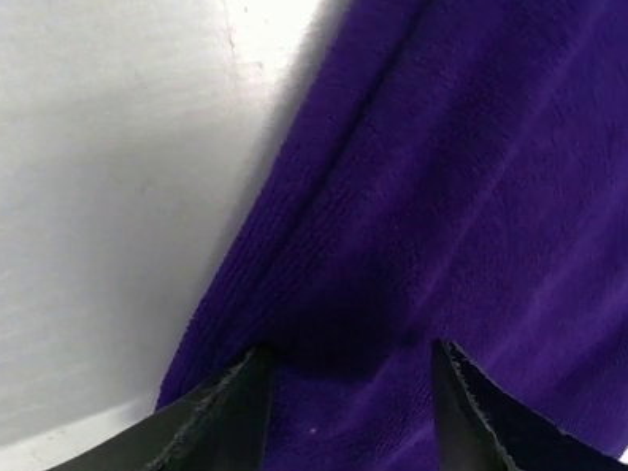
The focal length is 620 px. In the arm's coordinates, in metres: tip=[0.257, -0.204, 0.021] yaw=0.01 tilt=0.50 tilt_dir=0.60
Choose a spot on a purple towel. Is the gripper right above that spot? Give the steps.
Purple towel: pixel (589, 59)
Where the gripper would land: (340, 329)
Gap right in the picture ≈ 0.067 m
Gap up in the picture ≈ 0.059 m
Picture right, in the arm's axes = (cos(yaw), sin(yaw)) = (cos(0.01), sin(0.01)) = (1.000, 0.010)
Picture up, in the arm's axes = (-sin(yaw), cos(yaw)) = (-0.010, 1.000)
Move = gap right · picture right + gap up · picture up = 0.067 · (1.000, 0.010) + 0.059 · (-0.010, 1.000) = (0.066, 0.060) m
New position = tip + move = (0.257, -0.204) + (0.066, 0.060) = (0.323, -0.144) m
Distance to move = √(0.066² + 0.060²) = 0.089 m
Lined up (within 0.02 m)? 0.089 ≥ 0.02, so no
